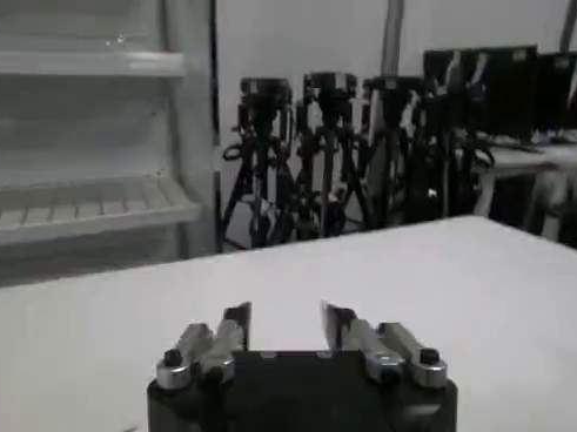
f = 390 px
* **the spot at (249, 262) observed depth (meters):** 0.568
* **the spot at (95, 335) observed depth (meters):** 0.389
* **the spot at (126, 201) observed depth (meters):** 1.045
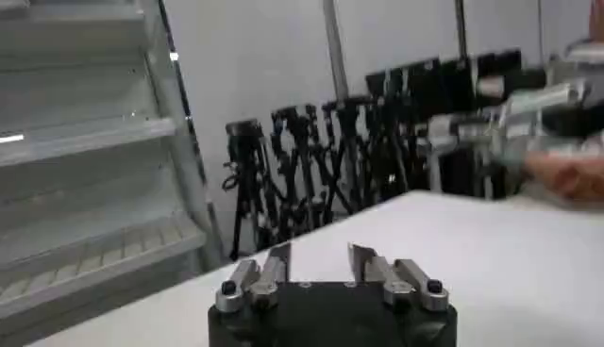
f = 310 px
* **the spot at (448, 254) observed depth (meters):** 0.473
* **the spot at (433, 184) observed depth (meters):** 1.657
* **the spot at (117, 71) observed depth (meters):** 1.179
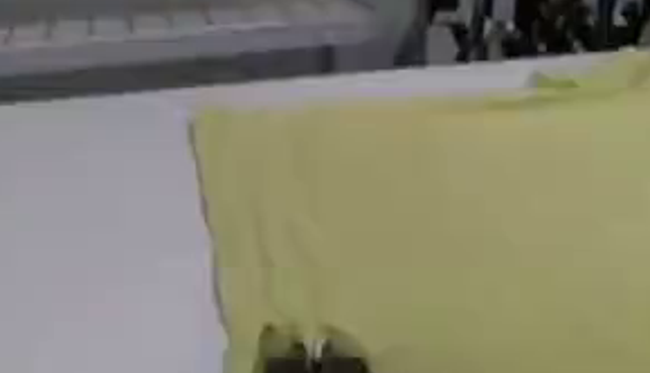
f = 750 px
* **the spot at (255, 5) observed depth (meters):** 1.188
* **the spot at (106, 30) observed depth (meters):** 1.056
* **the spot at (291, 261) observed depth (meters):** 0.361
